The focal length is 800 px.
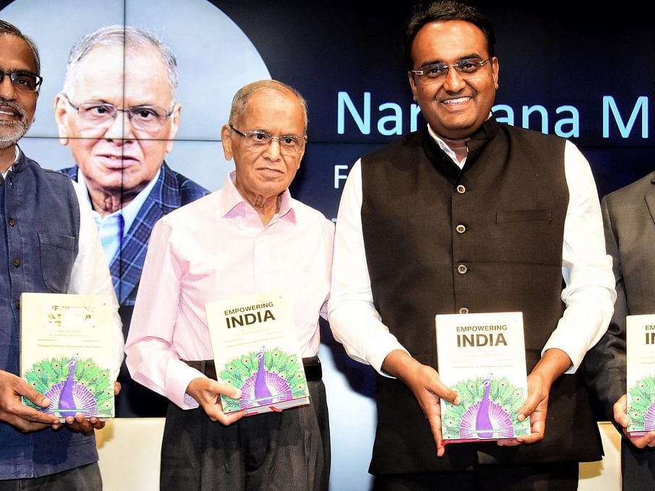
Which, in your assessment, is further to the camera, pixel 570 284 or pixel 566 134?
pixel 566 134

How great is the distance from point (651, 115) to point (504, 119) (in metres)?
0.88

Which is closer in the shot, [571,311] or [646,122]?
[571,311]

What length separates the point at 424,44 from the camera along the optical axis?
2256 millimetres

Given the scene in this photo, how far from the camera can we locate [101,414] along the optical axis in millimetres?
2243

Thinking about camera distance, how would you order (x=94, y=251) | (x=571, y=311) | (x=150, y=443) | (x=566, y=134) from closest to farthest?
(x=571, y=311)
(x=94, y=251)
(x=150, y=443)
(x=566, y=134)

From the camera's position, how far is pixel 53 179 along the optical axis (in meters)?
2.56

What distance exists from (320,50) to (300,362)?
2.94 m

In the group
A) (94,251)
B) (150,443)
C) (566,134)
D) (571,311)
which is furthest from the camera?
(566,134)

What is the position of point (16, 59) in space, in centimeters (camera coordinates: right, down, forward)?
(-95, -57, 247)

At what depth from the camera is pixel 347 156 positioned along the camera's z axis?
15.4 feet

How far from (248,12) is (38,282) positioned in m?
2.85

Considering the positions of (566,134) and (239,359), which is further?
(566,134)

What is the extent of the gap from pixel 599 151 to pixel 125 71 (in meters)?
2.83

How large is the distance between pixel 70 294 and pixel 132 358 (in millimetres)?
264

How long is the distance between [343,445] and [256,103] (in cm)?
222

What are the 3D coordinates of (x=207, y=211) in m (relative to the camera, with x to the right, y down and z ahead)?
(-0.37, -0.10, 2.45)

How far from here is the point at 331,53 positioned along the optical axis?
4.73m

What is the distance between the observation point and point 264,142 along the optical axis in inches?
94.7

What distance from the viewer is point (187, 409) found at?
2.27 m

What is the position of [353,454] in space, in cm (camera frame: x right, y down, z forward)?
(13, 107, 409)

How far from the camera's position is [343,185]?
15.6 ft

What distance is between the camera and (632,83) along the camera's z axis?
15.6 feet
